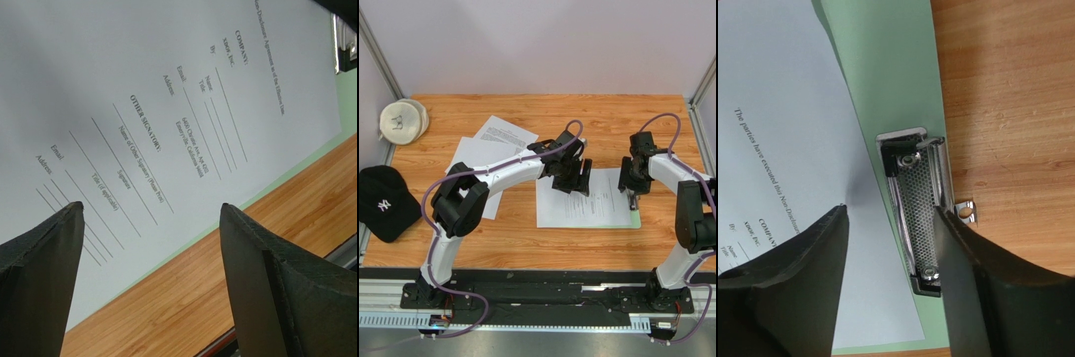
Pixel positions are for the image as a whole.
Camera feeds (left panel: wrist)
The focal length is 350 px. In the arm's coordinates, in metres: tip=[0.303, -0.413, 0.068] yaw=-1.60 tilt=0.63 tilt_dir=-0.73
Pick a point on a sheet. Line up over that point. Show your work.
Sheet: at (8, 94)
Spot straight below the gripper: (111, 168)
Offset right in the picture ≈ -0.048 m
Offset up in the picture ≈ 0.046 m
Picture right, in the arm's axes = (cos(yaw), sin(yaw)) = (cos(-1.60), sin(-1.60)) = (-0.029, -1.000)
Picture up, in the arm's axes = (-sin(yaw), cos(yaw)) = (1.000, -0.029)
Move = offset right · picture right + offset up · picture up = -0.048 · (-0.029, -1.000) + 0.046 · (1.000, -0.029) = (0.047, 0.047) m
Target = tip + move = (0.303, -0.413) + (0.047, 0.047) = (0.350, -0.366) m
Length of the move = √(0.047² + 0.047²) = 0.066 m
Lined up already (within 0.02 m)? 0.066 ≥ 0.02, so no
